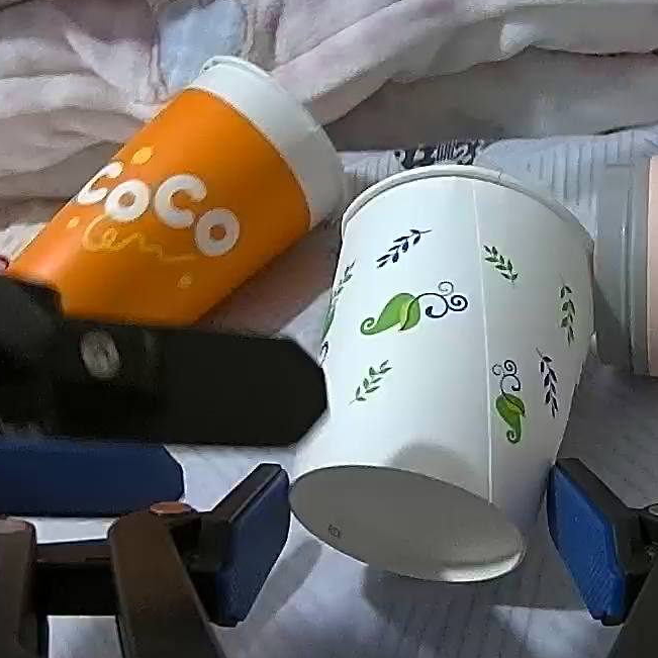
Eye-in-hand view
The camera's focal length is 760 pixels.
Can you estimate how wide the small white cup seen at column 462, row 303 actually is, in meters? ~0.049 m
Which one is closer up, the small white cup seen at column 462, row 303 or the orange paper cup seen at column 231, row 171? the small white cup
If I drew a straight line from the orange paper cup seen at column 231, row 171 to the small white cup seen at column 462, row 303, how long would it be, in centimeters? ~14.7 cm
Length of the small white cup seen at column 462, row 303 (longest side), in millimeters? ~84 mm
